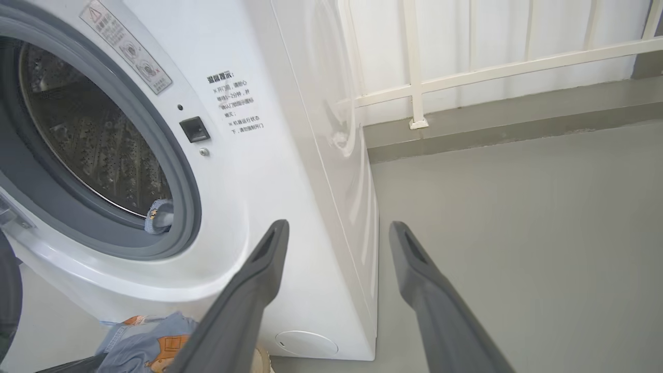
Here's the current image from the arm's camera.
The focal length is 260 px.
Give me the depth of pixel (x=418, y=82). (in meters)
0.862 meters

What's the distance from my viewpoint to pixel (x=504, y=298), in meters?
0.455 meters

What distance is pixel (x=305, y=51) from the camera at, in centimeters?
24.2 centimeters

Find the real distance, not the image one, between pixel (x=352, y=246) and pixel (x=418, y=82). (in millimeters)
727 millimeters

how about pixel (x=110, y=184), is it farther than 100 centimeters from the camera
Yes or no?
no

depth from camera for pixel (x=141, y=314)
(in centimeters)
44.3 centimeters

